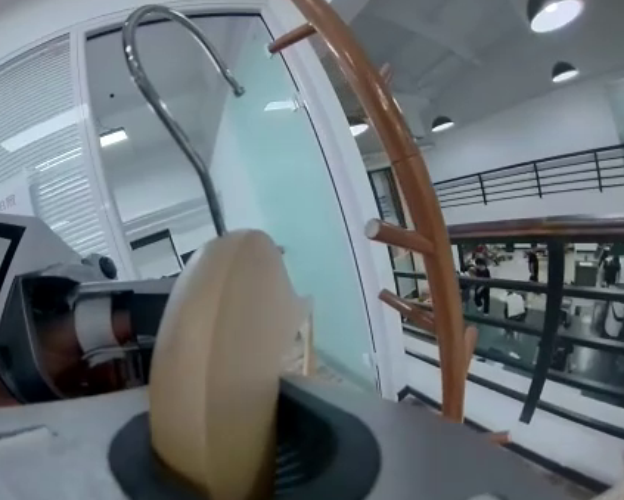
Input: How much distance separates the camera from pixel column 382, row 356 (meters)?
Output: 1.186m
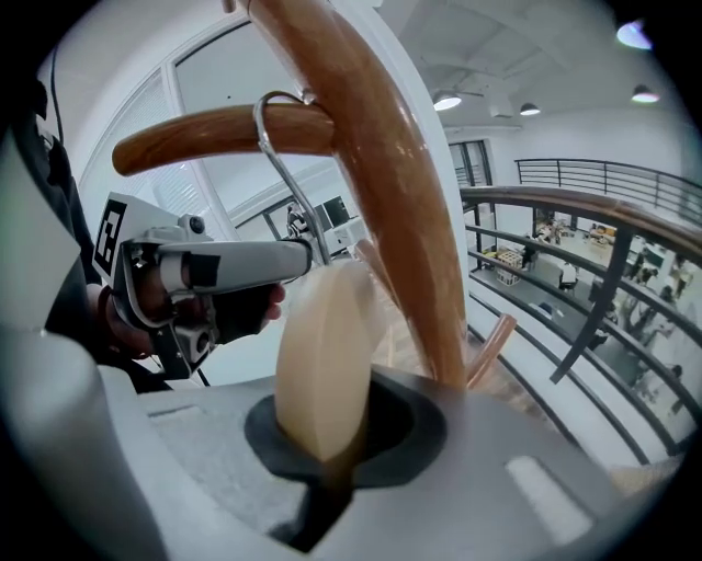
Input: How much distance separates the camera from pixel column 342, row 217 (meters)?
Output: 2.834m
